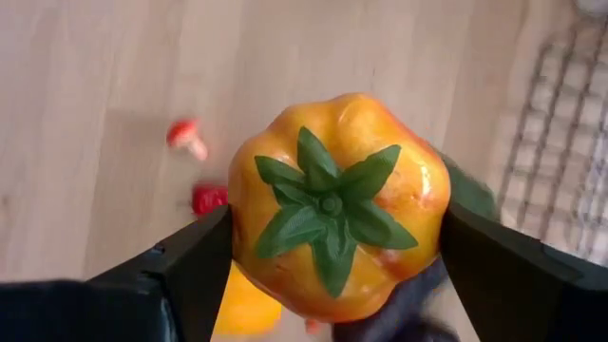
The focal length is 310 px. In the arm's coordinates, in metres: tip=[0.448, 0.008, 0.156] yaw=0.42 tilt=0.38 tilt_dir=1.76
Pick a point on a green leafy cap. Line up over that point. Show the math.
Green leafy cap: at (337, 204)
Going straight down, the gripper lands at: (335, 223)
Gap right in the picture ~ -0.002 m
Gap up in the picture ~ 0.008 m
Picture right, in the arm's axes = (cos(yaw), sin(yaw)) = (cos(0.42), sin(0.42)) = (0.913, 0.408)
Picture up, in the arm's axes = (-sin(yaw), cos(yaw)) = (-0.408, 0.913)
Move = gap right * picture right + gap up * picture up = -0.002 * (0.913, 0.408) + 0.008 * (-0.408, 0.913) = (-0.005, 0.006) m
Goal = tip + move = (0.448, 0.008) + (-0.005, 0.006) = (0.443, 0.014) m
Length of the move = sqrt((-0.005)**2 + 0.006**2) = 0.008 m
Lined up before moving (within 0.02 m)? 0.008 < 0.02, so yes
